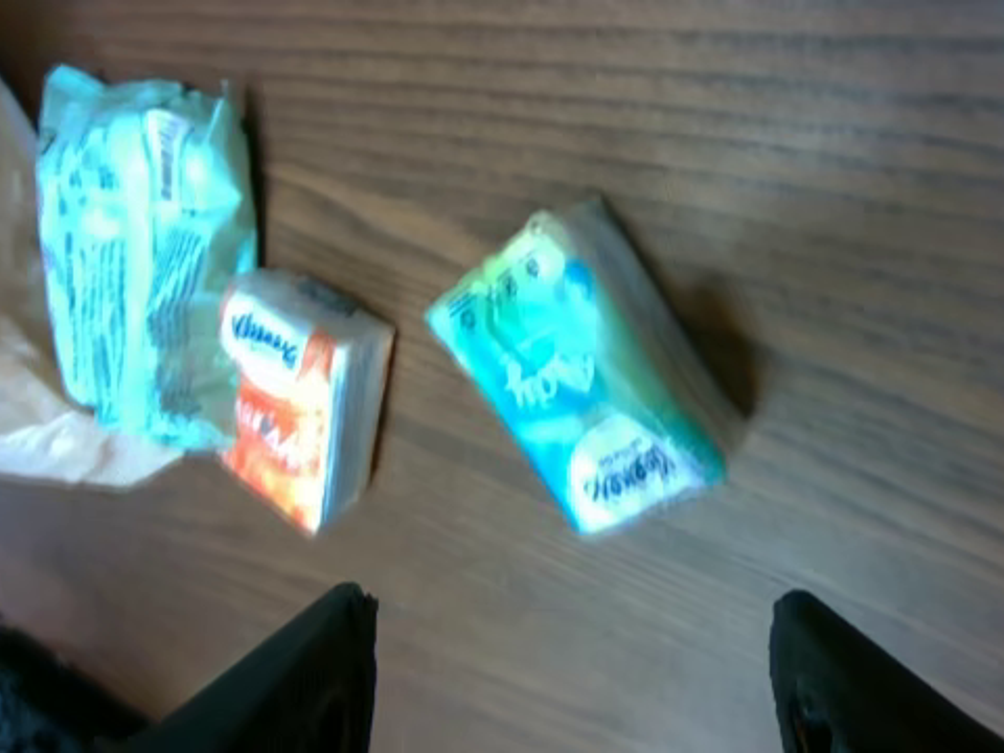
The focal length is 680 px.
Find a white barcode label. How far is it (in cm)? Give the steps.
Position in the image: (166, 126)
Endpoints: (168, 111), (168, 201)
Apparent size = 201 − 111 = 90 px
True size ≈ 2.6 cm
Depth = focal length × true size / apparent size = 680 × 2.6 / 90 = 19.6 cm
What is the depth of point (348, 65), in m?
0.19
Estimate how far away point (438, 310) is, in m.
0.17
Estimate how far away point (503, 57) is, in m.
0.17
